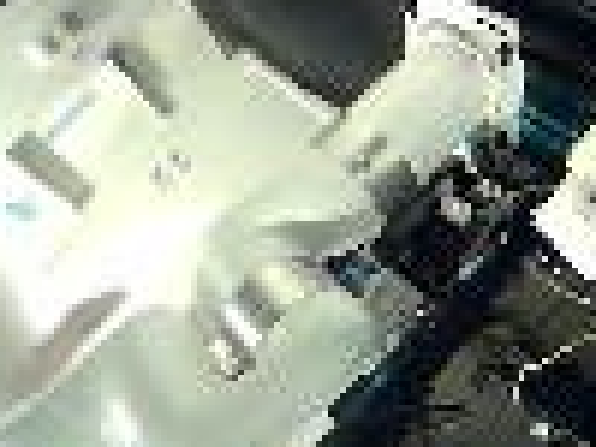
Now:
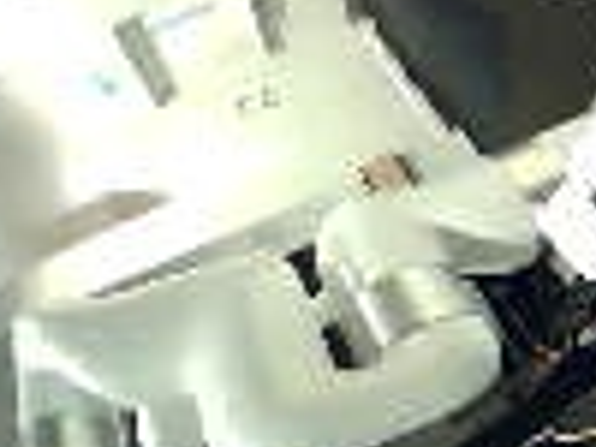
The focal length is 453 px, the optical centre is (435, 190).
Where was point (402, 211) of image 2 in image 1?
[251, 217]
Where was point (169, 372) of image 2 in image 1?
[99, 435]
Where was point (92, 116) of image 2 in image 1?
[24, 244]
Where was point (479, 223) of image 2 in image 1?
[309, 207]
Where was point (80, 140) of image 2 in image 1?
[23, 270]
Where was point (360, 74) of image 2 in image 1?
[258, 103]
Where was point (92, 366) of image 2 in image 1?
out of view
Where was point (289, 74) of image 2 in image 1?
[190, 131]
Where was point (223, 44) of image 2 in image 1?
[117, 127]
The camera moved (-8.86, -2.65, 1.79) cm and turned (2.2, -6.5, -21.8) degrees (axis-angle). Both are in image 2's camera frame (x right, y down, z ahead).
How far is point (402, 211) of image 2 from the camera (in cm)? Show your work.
Match in image 1: (251, 217)
Lens distortion: too large to triangulate
Depth ~ 32.2 cm
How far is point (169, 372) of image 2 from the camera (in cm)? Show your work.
Match in image 1: (99, 435)
Lens distortion: too large to triangulate
Depth ~ 25.3 cm
